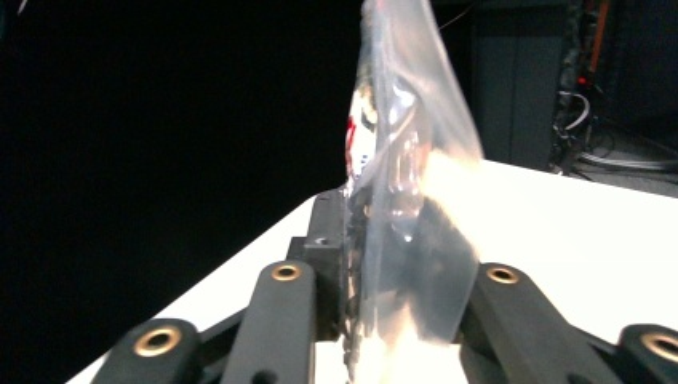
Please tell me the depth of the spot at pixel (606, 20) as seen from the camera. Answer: I'd say 1.382 meters.
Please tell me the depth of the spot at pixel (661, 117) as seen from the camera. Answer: I'd say 1.371 meters.
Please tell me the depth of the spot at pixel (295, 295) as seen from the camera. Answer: I'd say 0.066 meters.
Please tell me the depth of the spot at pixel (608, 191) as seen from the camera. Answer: I'd say 0.324 meters.
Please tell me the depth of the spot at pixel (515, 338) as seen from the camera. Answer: I'd say 0.056 meters.
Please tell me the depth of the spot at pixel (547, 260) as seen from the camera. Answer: I'd say 0.274 meters.
